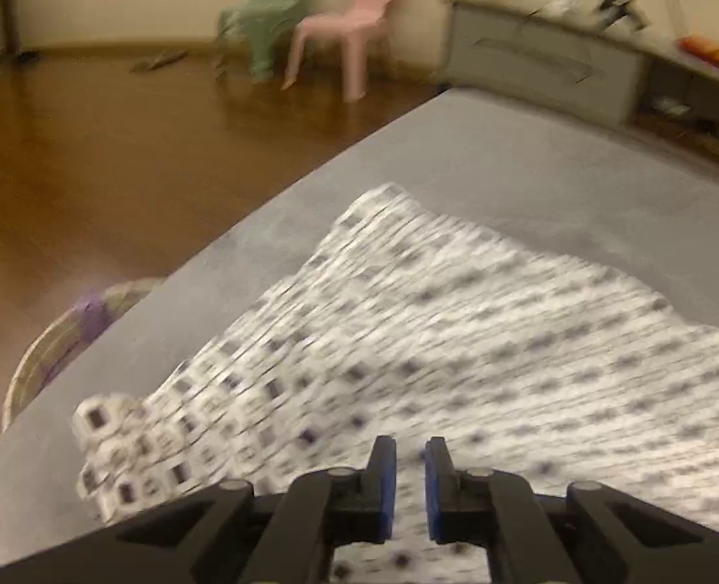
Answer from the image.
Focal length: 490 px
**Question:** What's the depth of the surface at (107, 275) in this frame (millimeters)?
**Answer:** roughly 1149 millimeters

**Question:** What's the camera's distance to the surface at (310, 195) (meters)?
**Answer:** roughly 0.342 meters

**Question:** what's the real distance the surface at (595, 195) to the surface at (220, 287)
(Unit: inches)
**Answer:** roughly 11.9 inches

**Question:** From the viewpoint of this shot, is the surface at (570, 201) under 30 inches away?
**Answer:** yes

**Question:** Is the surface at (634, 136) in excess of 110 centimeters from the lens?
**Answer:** yes

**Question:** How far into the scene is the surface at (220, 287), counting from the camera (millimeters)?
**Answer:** roughly 266 millimeters

